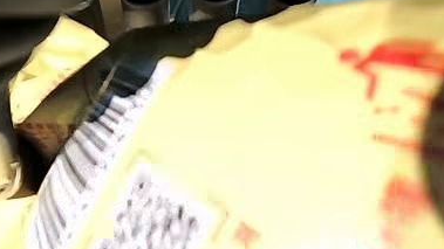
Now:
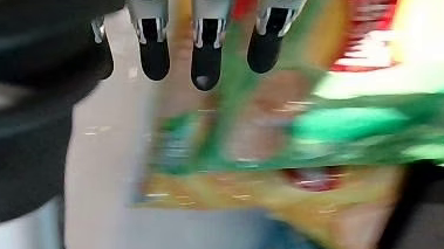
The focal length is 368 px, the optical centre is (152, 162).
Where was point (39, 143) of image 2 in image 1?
on the gripper
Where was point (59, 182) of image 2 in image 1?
on the gripper
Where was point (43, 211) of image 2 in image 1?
on the gripper
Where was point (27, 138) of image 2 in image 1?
on the gripper
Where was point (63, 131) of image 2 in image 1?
on the gripper
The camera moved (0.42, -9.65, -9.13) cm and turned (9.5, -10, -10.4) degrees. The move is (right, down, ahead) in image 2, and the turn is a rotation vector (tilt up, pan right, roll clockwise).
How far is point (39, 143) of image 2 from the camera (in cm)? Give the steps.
Same point in image 1: it moves with the camera, so can't triangulate
Estimated depth ≈ 6.1 cm
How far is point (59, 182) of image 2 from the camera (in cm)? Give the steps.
Same point in image 1: it moves with the camera, so can't triangulate
Estimated depth ≈ 7.0 cm
